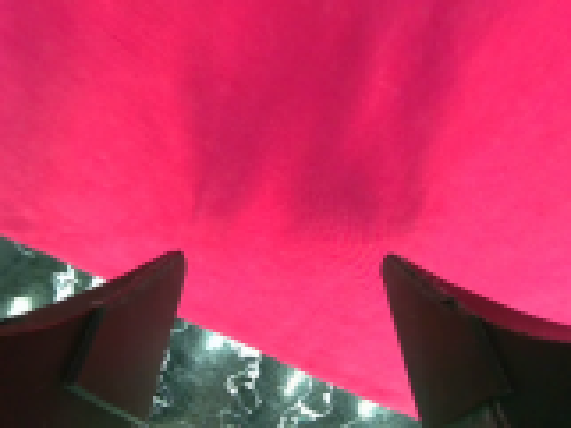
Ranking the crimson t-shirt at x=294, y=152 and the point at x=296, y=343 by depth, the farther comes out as the point at x=296, y=343.
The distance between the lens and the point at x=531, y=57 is 12.2 centimetres.
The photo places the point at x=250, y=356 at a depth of 20.5 centimetres.
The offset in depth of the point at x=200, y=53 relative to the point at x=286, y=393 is -10.2 centimetres.
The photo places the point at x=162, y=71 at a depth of 12.5 centimetres.
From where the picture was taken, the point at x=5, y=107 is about 13.1 centimetres away.
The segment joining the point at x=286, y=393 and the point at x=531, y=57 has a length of 21.7 centimetres.
